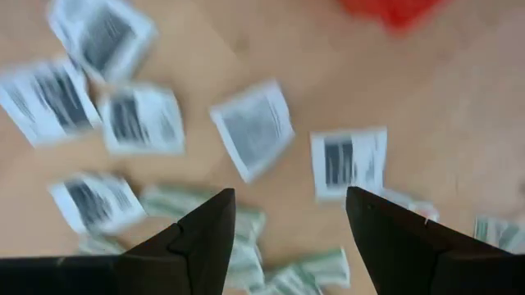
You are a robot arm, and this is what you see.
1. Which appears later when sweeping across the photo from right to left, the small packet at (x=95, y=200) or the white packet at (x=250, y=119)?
the small packet
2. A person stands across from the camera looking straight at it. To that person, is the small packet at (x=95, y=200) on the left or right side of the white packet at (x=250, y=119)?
right
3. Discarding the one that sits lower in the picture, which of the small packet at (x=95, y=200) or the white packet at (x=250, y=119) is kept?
the white packet
